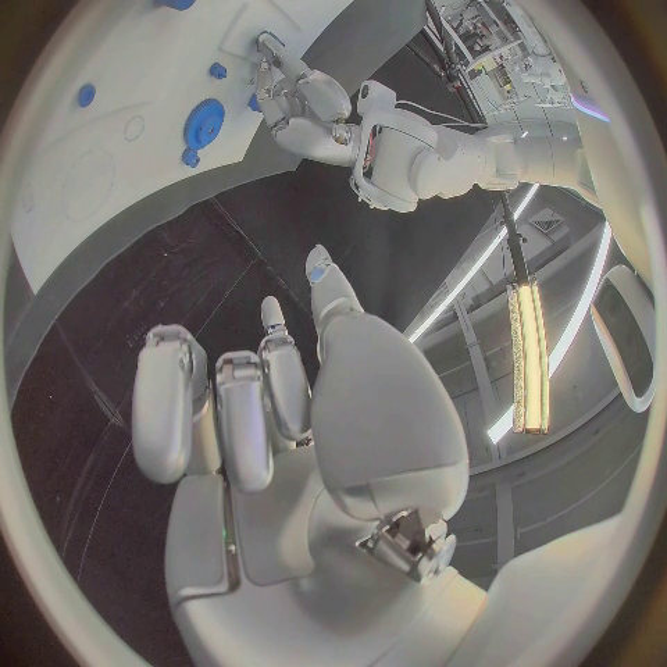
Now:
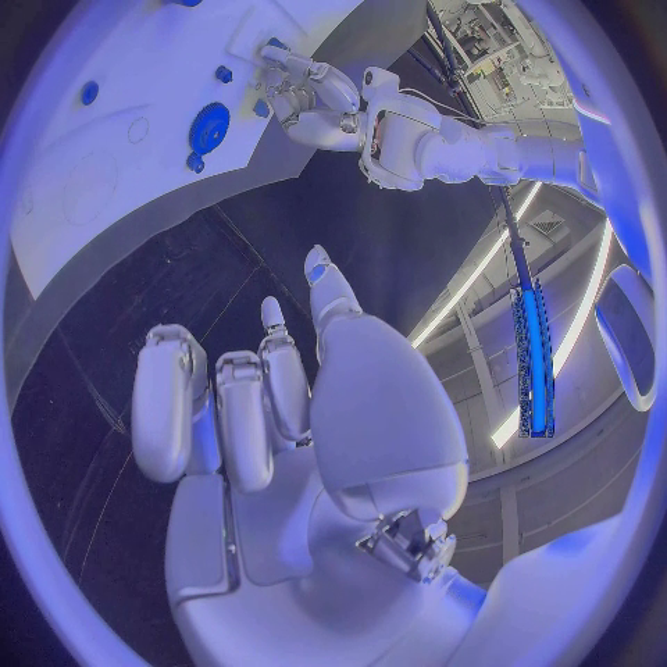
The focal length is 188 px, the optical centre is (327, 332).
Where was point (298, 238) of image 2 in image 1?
[295, 231]
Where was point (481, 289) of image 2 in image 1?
[479, 285]
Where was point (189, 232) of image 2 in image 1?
[186, 225]
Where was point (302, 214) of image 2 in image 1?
[299, 207]
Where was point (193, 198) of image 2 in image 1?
[189, 192]
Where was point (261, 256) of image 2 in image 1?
[259, 249]
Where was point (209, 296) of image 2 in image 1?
[206, 289]
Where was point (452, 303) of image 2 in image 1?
[449, 299]
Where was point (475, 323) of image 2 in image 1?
[473, 318]
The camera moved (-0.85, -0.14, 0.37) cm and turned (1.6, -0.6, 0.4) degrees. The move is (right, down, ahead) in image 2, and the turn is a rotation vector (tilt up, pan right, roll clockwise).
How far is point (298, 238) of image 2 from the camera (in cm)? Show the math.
Match in image 1: (295, 231)
Lens distortion: too large to triangulate
Estimated depth ≈ 94.6 cm
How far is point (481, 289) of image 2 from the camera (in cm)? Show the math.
Match in image 1: (479, 285)
Lens distortion: too large to triangulate
Estimated depth ≈ 238.8 cm
